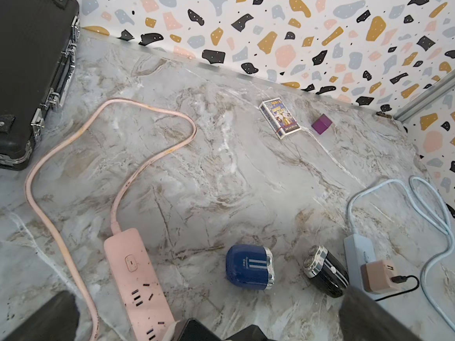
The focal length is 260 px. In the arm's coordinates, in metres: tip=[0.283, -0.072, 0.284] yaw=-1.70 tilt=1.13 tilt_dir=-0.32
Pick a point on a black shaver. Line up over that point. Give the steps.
Black shaver: at (326, 272)
Going straight down, the gripper lands at: (117, 338)
Gap right in the image ≈ 0.294 m
Gap up in the image ≈ 0.084 m
Image right, in the arm's axes = (cos(yaw), sin(yaw)) = (cos(-1.70), sin(-1.70)) = (-0.129, -0.992)
Image up, in the arm's axes = (-sin(yaw), cos(yaw)) = (0.992, -0.129)
Move = gap right × image right + gap up × image up = 0.294 × (-0.129, -0.992) + 0.084 × (0.992, -0.129) = (0.045, -0.302) m
Goal = tip + move = (0.283, -0.072) + (0.045, -0.302) = (0.328, -0.374) m
Distance to move = √(0.045² + (-0.302)²) = 0.305 m
Lined up to begin with (within 0.02 m)? 0.305 ≥ 0.02, so no
